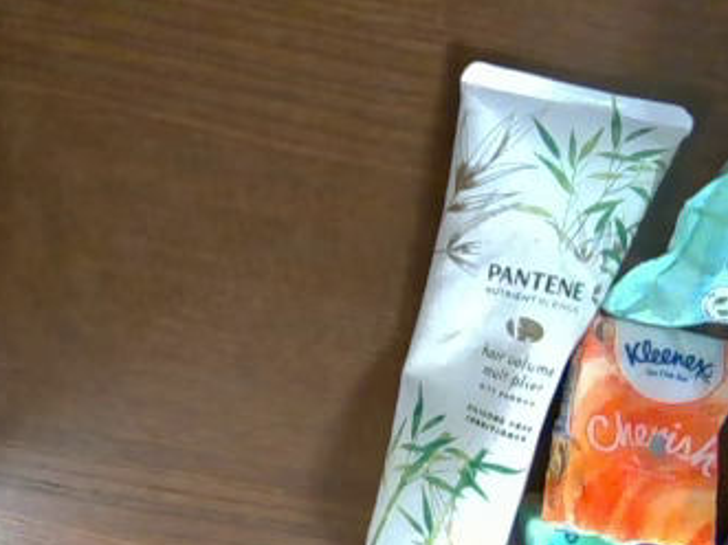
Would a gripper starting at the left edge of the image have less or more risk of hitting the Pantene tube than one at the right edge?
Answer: less
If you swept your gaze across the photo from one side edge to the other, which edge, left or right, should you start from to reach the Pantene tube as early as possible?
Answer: right
